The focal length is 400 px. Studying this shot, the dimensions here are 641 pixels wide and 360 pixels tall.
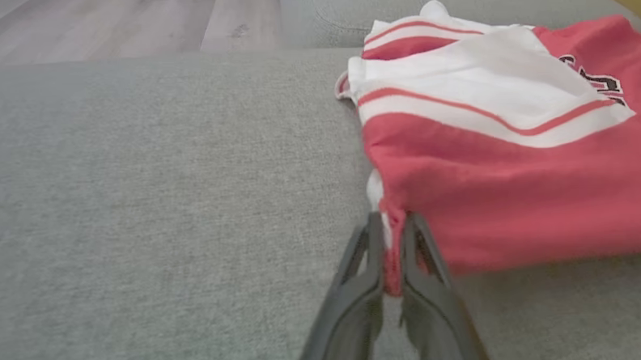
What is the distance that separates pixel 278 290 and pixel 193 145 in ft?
0.316

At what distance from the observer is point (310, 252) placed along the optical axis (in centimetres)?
14.4

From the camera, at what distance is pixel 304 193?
0.550ft

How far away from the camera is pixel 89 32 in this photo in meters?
1.438

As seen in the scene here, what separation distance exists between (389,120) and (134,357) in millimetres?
108

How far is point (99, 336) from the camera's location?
4.92 inches

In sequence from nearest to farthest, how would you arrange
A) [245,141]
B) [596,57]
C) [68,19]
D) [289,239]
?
1. [289,239]
2. [245,141]
3. [596,57]
4. [68,19]

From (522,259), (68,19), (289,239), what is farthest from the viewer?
(68,19)

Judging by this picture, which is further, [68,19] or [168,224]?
[68,19]

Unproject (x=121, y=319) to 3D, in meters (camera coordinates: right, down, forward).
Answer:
(-0.060, 0.043, 0.129)

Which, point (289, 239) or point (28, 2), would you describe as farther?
point (28, 2)

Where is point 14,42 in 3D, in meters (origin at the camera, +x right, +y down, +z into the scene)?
(-0.939, -0.426, 1.372)

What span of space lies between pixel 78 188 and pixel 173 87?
3.95 inches

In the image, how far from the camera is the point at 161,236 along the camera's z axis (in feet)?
0.505

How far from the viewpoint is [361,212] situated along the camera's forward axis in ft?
0.516

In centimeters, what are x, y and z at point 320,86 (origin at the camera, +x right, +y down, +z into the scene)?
(0.1, -5.8, 25.0)

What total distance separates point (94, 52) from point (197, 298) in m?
1.386

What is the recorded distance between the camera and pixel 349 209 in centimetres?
15.9

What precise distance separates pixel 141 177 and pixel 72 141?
0.053 metres

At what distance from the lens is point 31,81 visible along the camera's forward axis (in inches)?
10.89

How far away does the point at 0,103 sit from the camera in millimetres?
251

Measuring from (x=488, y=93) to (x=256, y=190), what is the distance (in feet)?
0.374

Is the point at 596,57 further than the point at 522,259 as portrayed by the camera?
Yes
